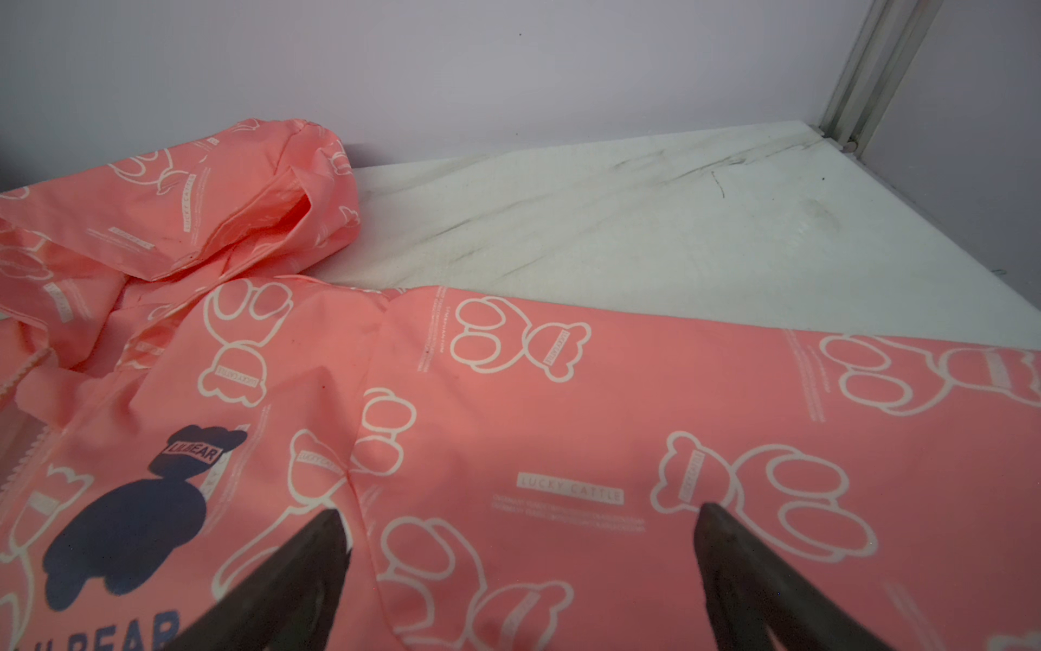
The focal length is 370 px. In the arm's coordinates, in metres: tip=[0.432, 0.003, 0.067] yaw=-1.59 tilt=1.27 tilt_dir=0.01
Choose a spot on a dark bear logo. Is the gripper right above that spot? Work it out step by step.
Dark bear logo: at (128, 524)
Going straight down, the gripper lands at: (528, 576)
Gap right in the picture ≈ -0.140 m
Gap up in the picture ≈ 0.012 m
Picture right, in the arm's axes = (cos(yaw), sin(yaw)) = (cos(-1.59), sin(-1.59)) = (-0.019, -1.000)
Picture up, in the arm's axes = (-sin(yaw), cos(yaw)) = (1.000, -0.019)
Move = gap right × picture right + gap up × picture up = -0.140 × (-0.019, -1.000) + 0.012 × (1.000, -0.019) = (0.015, 0.140) m
Target = tip + move = (0.432, 0.003) + (0.015, 0.140) = (0.447, 0.143) m
Length of the move = √(0.015² + 0.140²) = 0.141 m
Lined up (within 0.02 m)? 0.141 ≥ 0.02, so no
